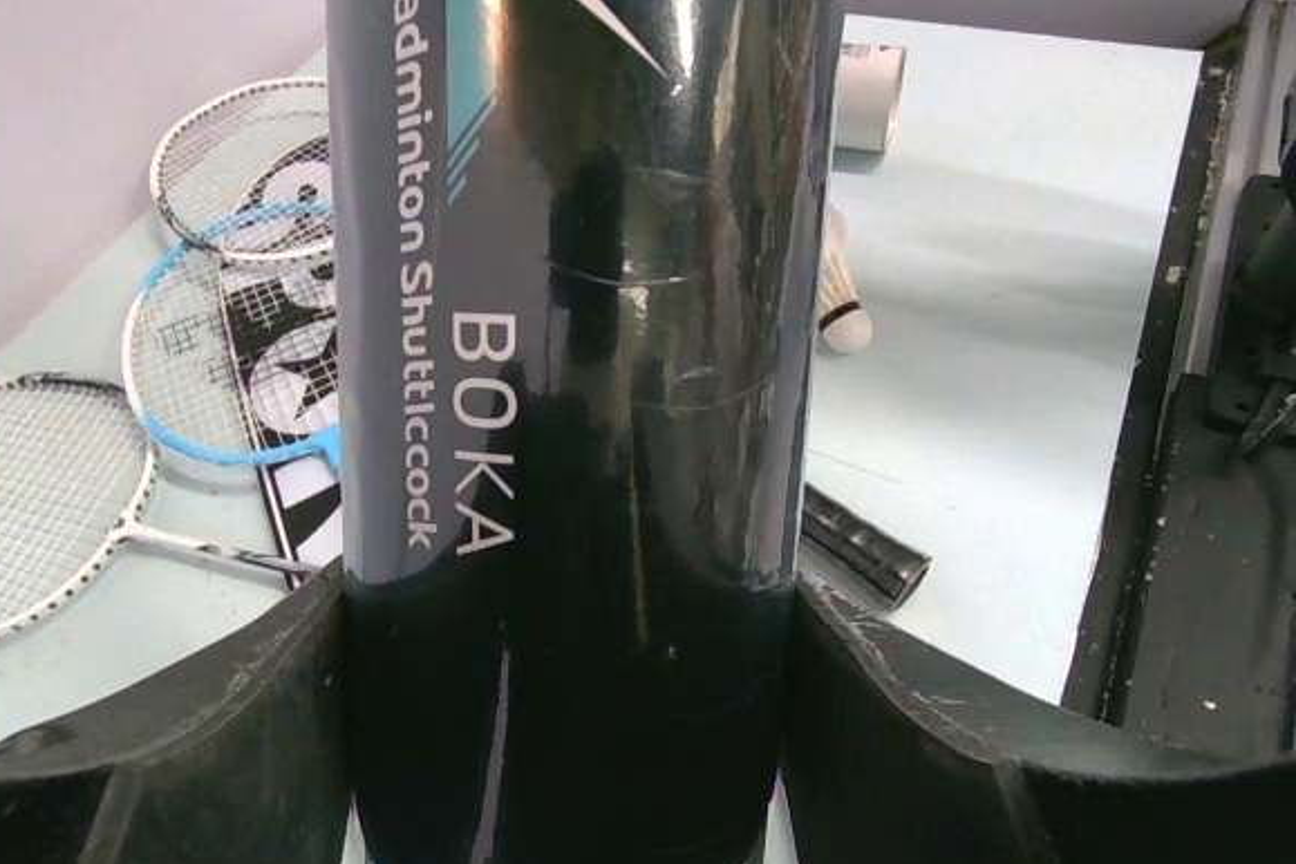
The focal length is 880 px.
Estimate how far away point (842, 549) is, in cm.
41.3
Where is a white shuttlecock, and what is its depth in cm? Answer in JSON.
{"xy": [844, 327], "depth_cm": 49.2}
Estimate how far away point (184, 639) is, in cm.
45.6
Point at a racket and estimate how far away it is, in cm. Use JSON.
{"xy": [5, 486], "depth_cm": 53.6}
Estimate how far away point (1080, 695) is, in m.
0.380
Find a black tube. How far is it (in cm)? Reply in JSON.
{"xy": [583, 115], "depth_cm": 8.8}
